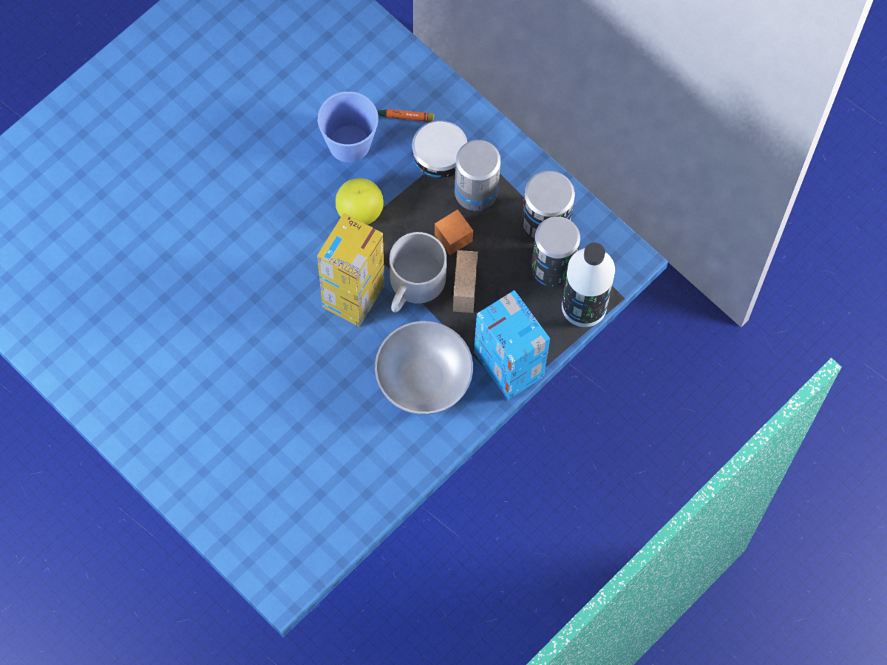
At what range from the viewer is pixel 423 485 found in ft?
10.855

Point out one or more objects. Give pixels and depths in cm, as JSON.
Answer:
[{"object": "cup", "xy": [348, 125], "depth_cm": 350.4}, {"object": "bowl", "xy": [423, 367], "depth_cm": 336.8}]

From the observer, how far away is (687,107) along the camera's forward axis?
3839 millimetres

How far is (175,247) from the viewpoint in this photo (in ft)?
11.269

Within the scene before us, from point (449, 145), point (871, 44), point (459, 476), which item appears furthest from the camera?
point (871, 44)

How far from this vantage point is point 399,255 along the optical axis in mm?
3411

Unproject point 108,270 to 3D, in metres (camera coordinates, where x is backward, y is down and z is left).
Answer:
(-3.420, -0.094, 0.504)

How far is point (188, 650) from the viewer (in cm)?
412.8

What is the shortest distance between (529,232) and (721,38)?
0.457 m

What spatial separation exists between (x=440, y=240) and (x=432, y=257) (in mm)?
29

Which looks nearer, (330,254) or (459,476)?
(330,254)

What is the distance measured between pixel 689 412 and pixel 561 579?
1.340ft

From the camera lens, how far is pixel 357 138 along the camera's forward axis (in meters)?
3.497

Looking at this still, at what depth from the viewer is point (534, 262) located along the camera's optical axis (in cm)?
337.6

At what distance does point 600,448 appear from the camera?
427.2 cm

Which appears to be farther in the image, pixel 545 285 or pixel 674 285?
pixel 674 285

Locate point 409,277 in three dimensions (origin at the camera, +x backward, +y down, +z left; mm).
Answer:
(-3417, -83, 51)

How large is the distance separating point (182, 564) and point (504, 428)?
652 millimetres
